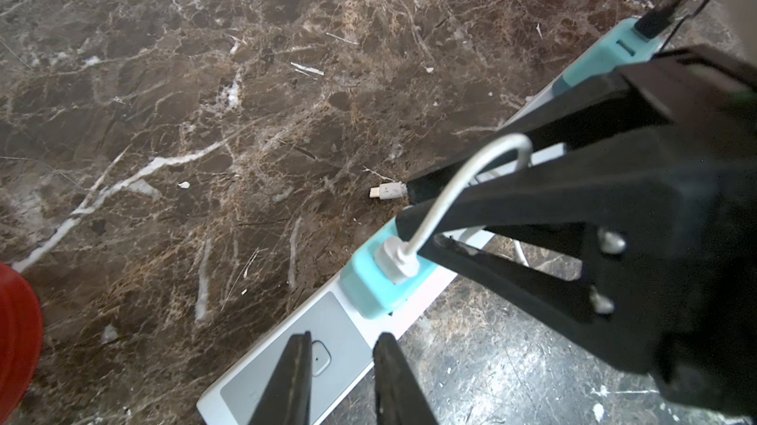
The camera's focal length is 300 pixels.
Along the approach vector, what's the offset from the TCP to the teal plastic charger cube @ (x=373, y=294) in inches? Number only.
1.1

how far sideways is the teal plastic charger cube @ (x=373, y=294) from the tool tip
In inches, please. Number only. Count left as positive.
-0.5

